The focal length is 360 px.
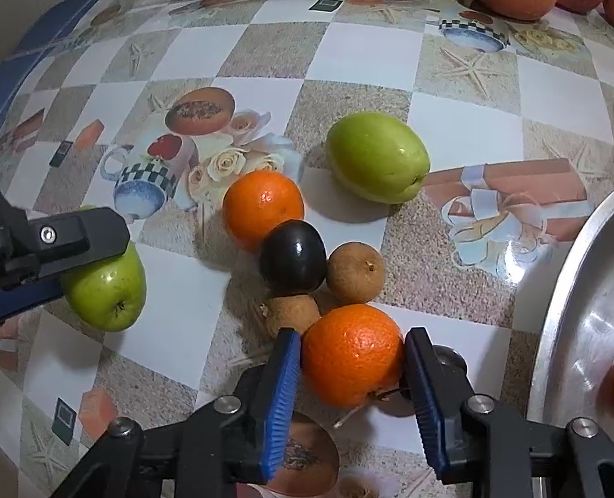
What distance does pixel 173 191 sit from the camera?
20.0cm

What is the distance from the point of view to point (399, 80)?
0.640 ft

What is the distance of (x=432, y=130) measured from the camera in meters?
0.180

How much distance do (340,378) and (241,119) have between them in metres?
0.163

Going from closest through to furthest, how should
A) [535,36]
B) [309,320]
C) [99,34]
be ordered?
[309,320], [535,36], [99,34]

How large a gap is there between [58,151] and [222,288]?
0.699 ft

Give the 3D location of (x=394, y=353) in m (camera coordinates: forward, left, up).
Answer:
(0.119, -0.030, -0.037)

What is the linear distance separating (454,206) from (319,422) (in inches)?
4.73

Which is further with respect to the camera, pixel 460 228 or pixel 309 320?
pixel 460 228

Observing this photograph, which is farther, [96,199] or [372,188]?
[96,199]

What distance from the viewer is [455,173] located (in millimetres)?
169

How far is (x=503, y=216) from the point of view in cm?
15.7

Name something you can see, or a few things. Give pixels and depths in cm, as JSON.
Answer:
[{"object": "orange", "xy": [352, 354], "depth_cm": 11.6}, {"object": "steel tray", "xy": [584, 266], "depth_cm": 11.4}]

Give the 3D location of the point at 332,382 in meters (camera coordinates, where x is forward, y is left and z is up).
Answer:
(0.118, -0.008, -0.046)

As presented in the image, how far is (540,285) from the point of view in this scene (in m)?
0.143

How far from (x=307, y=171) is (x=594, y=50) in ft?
0.849

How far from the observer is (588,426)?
0.058 metres

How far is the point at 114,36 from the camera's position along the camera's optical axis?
29.1cm
